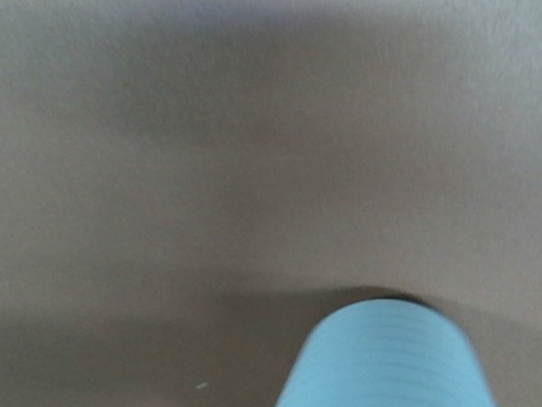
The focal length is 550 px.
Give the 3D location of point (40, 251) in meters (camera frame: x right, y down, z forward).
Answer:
(-0.085, 0.018, 0.201)

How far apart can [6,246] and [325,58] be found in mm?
134

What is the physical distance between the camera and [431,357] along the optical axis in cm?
14.5

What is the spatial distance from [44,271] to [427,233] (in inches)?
5.47

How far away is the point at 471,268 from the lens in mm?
172

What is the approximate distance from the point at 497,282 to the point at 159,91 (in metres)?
0.124

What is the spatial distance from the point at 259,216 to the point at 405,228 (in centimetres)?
4.8

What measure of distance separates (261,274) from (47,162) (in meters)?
0.083

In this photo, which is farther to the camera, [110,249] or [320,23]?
[110,249]

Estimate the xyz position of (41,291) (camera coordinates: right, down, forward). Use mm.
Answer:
(-87, 33, 206)

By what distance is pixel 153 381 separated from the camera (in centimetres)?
20.8

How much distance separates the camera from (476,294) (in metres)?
0.174

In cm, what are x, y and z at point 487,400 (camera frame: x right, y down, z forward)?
(6.3, 5.7, 15.0)

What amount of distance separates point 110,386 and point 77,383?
1.4 cm

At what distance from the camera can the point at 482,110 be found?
15.9cm

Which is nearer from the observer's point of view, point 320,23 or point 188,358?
point 320,23

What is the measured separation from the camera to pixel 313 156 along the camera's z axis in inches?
6.76

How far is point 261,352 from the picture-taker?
19.5cm

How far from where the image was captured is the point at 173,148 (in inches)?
7.09

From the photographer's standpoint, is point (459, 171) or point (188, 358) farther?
point (188, 358)

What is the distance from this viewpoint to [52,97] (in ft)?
0.602
